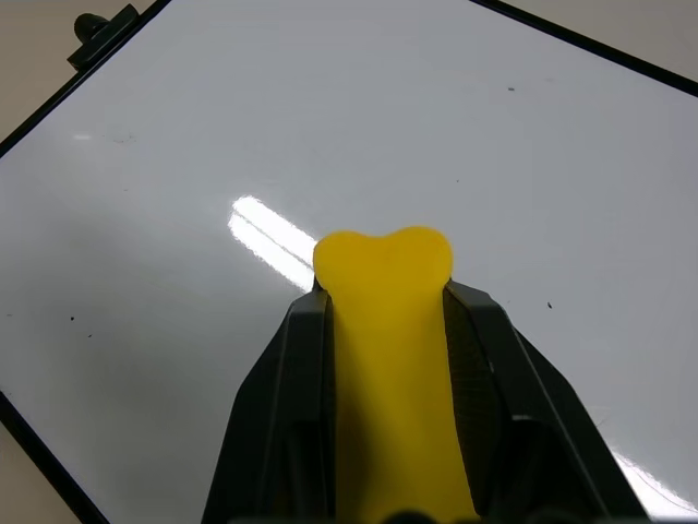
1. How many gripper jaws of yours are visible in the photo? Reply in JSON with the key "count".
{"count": 2}
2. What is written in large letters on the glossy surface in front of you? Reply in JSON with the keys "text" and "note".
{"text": null, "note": "There is no writing on the visible part of the glossy surface; it only has small specks and light reflections."}
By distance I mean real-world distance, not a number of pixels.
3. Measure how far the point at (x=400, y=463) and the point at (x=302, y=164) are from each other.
I'd say 10.3 cm.
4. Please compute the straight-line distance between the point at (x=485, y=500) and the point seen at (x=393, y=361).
approx 3.0 cm
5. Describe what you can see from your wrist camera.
My gripper is holding a smooth yellow object with a rounded, two-lobed end, like the end of a bone. Behind it is a glossy white board with a dark frame, set against a beige background. The board has a few small dark specks on it and bright reflections of light.
